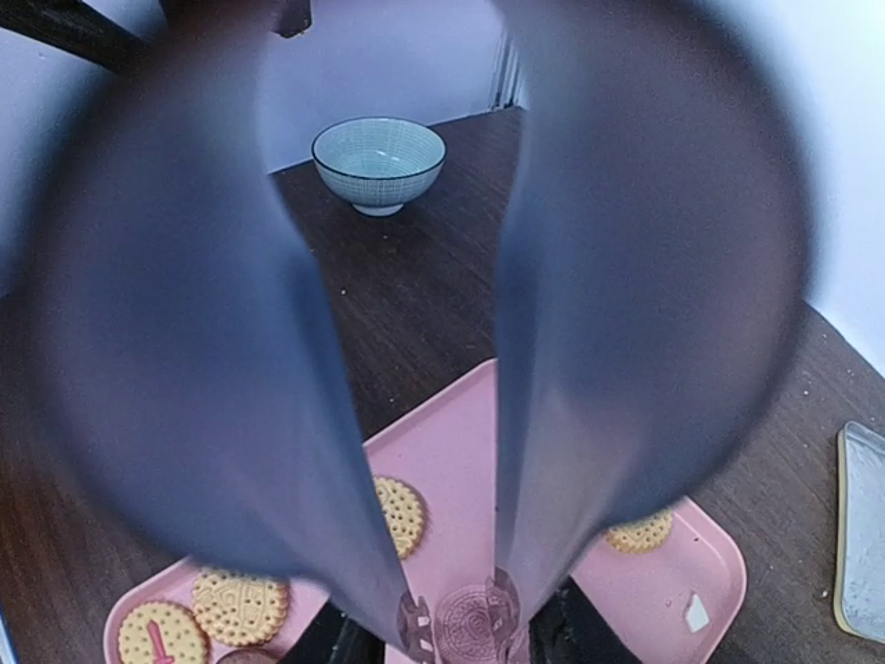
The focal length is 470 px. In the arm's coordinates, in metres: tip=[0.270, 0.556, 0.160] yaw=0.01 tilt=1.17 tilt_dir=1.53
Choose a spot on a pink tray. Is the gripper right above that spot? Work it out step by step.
Pink tray: pixel (437, 448)
Going straight down, the gripper lands at: (423, 636)
Gap right in the image ~ 0.006 m
Gap up in the image ~ 0.105 m
Image right, in the arm's axes = (cos(yaw), sin(yaw)) = (cos(0.01), sin(0.01)) = (1.000, 0.010)
Image up, in the arm's axes = (-sin(yaw), cos(yaw)) = (-0.010, 1.000)
Move = gap right * image right + gap up * image up = 0.006 * (1.000, 0.010) + 0.105 * (-0.010, 1.000) = (0.005, 0.105) m
New position = tip + move = (0.270, 0.556) + (0.005, 0.105) = (0.275, 0.661) m
Length of the move = sqrt(0.005**2 + 0.105**2) = 0.105 m
Lined up (within 0.02 m)? 0.105 >= 0.02, so no
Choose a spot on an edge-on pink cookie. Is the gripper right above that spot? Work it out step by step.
Edge-on pink cookie: pixel (462, 625)
Going straight down, the gripper lands at: (423, 636)
Gap right in the image ~ 0.018 m
Gap up in the image ~ 0.006 m
Image right, in the arm's axes = (cos(yaw), sin(yaw)) = (cos(0.01), sin(0.01)) = (1.000, 0.010)
Image up, in the arm's axes = (-sin(yaw), cos(yaw)) = (-0.010, 1.000)
Move = gap right * image right + gap up * image up = 0.018 * (1.000, 0.010) + 0.006 * (-0.010, 1.000) = (0.018, 0.006) m
New position = tip + move = (0.270, 0.556) + (0.018, 0.006) = (0.288, 0.562) m
Length of the move = sqrt(0.018**2 + 0.006**2) = 0.019 m
Lined up (within 0.02 m)? 0.019 < 0.02, so yes
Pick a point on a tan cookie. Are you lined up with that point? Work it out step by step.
Tan cookie: pixel (241, 609)
Going straight down, the gripper lands at: (423, 636)
Gap right in the image ~ -0.088 m
Gap up in the image ~ 0.003 m
Image right, in the arm's axes = (cos(yaw), sin(yaw)) = (cos(0.01), sin(0.01)) = (1.000, 0.010)
Image up, in the arm's axes = (-sin(yaw), cos(yaw)) = (-0.010, 1.000)
Move = gap right * image right + gap up * image up = -0.088 * (1.000, 0.010) + 0.003 * (-0.010, 1.000) = (-0.088, 0.002) m
New position = tip + move = (0.270, 0.556) + (-0.088, 0.002) = (0.182, 0.558) m
Length of the move = sqrt((-0.088)**2 + 0.002**2) = 0.088 m
Lined up (within 0.02 m)? 0.088 >= 0.02, so no
